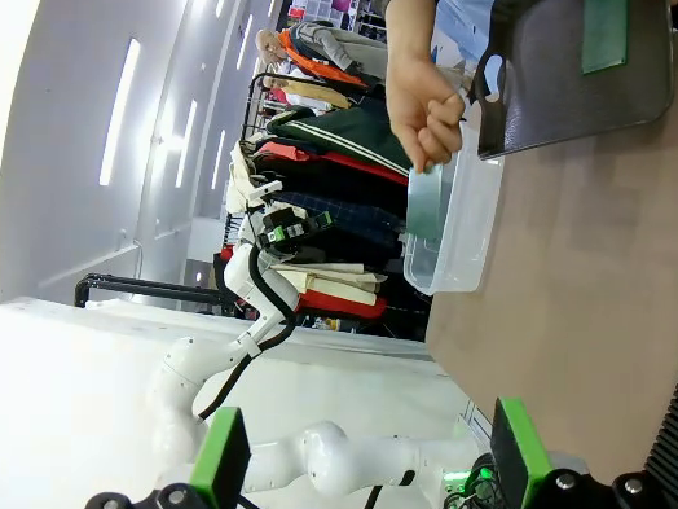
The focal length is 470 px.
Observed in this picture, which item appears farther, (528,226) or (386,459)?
(386,459)

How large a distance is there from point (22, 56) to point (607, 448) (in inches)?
96.54

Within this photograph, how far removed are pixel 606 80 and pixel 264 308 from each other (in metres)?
0.761

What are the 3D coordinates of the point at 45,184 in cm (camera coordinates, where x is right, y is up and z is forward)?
(-164.4, 40.9, 223.9)

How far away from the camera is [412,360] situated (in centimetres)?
224.5

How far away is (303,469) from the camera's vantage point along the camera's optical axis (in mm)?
931

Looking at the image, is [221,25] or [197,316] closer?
[197,316]

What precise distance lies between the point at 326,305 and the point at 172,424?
139.8 centimetres

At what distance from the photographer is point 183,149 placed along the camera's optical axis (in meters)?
5.247

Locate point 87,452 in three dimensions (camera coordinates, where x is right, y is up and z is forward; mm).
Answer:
(-1270, -963, 1941)

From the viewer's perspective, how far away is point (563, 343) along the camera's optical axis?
0.566m

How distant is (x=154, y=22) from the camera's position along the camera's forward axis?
3.329m

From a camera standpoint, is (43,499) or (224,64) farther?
(224,64)

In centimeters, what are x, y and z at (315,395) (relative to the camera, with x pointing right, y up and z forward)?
(-11.1, -63.3, 203.0)

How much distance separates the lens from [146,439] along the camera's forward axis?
1952mm

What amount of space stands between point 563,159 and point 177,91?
4.683 m

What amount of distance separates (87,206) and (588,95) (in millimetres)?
3171

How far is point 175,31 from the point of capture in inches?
155.48

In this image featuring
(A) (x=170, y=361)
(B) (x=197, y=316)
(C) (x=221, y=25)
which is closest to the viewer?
(A) (x=170, y=361)

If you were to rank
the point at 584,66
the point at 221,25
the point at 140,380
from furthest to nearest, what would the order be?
the point at 221,25
the point at 140,380
the point at 584,66

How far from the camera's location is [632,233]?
1.527 ft

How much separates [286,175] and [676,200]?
1742 millimetres

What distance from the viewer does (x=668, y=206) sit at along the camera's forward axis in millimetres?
409
